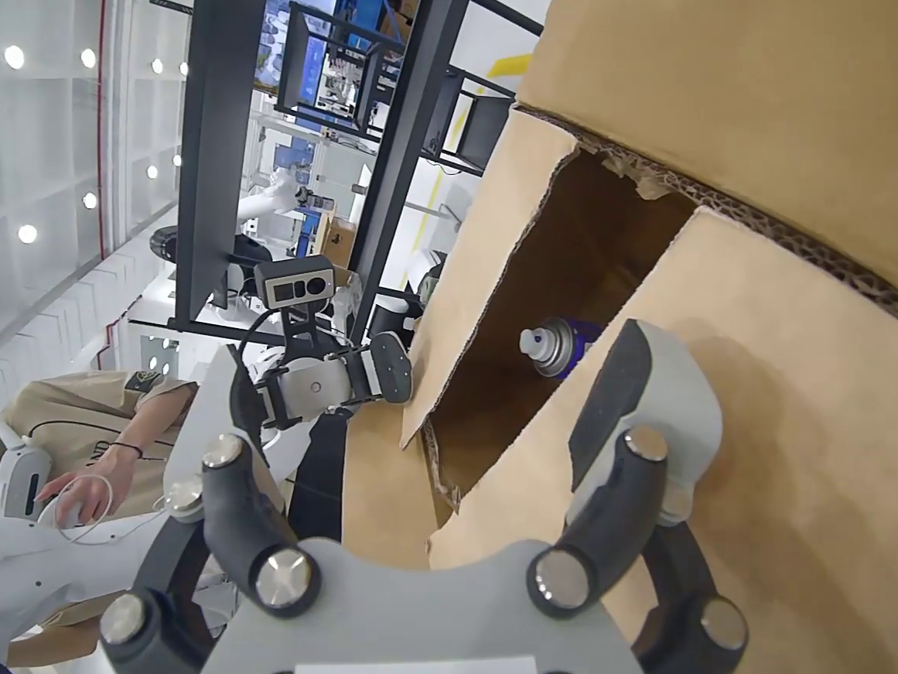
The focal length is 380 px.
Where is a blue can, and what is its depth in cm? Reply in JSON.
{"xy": [549, 349], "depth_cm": 25.1}
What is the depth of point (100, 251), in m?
4.412
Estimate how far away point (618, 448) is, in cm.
7.5
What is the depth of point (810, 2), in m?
0.090
